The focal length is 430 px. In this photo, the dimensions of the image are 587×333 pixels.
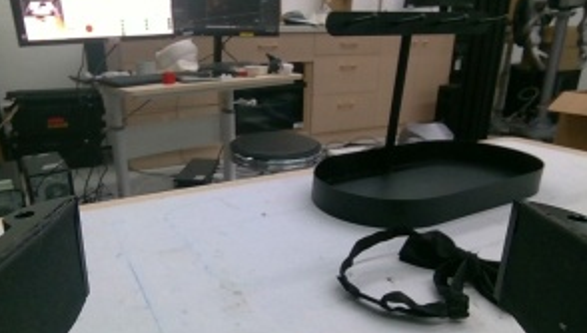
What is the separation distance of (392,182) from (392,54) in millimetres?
3027

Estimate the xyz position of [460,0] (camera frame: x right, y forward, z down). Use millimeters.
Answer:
(1276, 3584, -1280)

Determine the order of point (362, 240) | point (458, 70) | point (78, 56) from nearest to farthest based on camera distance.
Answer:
1. point (362, 240)
2. point (78, 56)
3. point (458, 70)

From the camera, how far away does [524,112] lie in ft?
12.393

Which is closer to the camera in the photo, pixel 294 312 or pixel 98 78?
pixel 294 312

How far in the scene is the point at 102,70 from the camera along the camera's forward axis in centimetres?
175.0

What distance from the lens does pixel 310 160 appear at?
55.16 inches

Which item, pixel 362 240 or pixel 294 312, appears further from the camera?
pixel 362 240

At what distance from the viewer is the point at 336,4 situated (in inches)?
135.04

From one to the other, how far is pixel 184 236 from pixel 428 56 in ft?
11.497

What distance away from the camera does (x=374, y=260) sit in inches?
14.11

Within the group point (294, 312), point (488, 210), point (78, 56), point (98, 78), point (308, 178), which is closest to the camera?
point (294, 312)

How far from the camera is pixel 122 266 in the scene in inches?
13.08

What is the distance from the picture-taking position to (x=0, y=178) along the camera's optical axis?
4.555 feet

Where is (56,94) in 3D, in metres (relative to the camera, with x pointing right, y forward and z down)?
(-1.435, 2.511, -0.438)

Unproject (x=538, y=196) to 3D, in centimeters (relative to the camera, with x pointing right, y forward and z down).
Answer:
(27.1, 51.2, 3.5)

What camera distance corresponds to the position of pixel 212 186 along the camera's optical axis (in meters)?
0.520

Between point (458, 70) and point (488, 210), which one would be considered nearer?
point (488, 210)

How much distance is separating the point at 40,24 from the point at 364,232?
60.06 inches

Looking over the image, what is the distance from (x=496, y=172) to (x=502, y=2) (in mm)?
1170

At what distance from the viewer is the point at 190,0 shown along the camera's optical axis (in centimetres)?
189.4

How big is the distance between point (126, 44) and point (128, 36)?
0.780 metres

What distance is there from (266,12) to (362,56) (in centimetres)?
136.2
